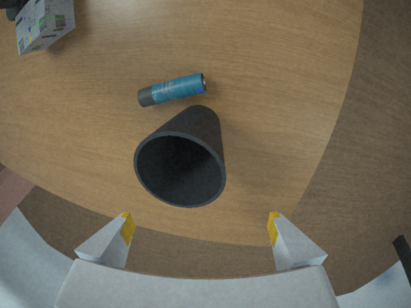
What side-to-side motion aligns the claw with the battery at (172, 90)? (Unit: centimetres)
Left 2.7 cm
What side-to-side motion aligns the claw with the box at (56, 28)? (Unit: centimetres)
Left 16.7 cm
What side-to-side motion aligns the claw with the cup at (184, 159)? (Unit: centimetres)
Left 1.9 cm
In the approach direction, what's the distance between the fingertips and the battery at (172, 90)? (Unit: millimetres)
80 mm
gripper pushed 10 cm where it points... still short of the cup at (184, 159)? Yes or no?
No
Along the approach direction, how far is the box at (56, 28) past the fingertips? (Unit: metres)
0.071 m
